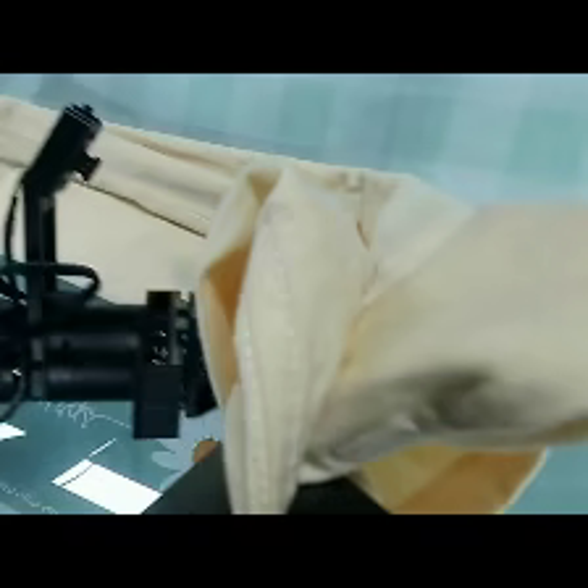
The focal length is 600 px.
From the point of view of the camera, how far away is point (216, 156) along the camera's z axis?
17.48 inches

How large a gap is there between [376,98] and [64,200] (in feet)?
0.912

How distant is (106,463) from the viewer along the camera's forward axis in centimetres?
54.6

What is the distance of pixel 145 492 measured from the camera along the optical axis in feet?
1.732

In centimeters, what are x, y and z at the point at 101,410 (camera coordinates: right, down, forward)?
(-13.9, 7.5, 54.3)

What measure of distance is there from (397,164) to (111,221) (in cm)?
24.4

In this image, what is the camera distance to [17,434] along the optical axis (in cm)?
59.4

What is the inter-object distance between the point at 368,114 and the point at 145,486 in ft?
1.160

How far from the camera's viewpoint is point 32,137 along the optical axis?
0.520 metres

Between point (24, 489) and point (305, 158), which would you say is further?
point (24, 489)

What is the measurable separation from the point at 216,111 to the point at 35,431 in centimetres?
34.9

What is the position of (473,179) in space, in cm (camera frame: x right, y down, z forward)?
(13.0, -8.8, 35.9)

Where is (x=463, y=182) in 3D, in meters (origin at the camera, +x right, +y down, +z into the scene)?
(0.125, -0.087, 0.363)

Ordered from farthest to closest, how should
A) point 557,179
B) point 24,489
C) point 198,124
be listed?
point 24,489 > point 198,124 > point 557,179

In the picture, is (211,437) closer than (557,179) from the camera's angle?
No

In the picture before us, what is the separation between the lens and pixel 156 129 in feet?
1.526

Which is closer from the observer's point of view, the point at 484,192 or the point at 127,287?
the point at 484,192

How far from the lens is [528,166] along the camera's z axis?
345 mm

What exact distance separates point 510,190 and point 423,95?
3.07 inches

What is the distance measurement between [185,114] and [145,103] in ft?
0.125

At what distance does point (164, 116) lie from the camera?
0.459 meters

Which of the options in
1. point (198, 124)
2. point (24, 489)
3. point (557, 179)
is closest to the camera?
point (557, 179)

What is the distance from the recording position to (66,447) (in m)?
0.566
